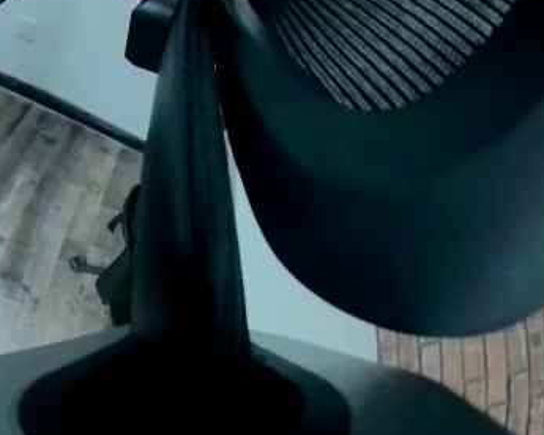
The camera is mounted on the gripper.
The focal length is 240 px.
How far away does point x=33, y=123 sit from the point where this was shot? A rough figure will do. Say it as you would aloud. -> sixty-nine centimetres
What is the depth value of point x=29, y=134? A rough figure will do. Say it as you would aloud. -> sixty-seven centimetres
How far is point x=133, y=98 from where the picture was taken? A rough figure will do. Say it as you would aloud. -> eighty-nine centimetres
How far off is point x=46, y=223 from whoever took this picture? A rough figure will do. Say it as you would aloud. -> sixty-seven centimetres
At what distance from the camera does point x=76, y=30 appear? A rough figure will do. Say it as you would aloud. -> fifty-four centimetres
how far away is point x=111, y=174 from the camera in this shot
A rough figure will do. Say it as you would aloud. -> ninety-eight centimetres
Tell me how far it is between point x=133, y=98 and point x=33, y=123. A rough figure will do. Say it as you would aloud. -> fifty-two centimetres
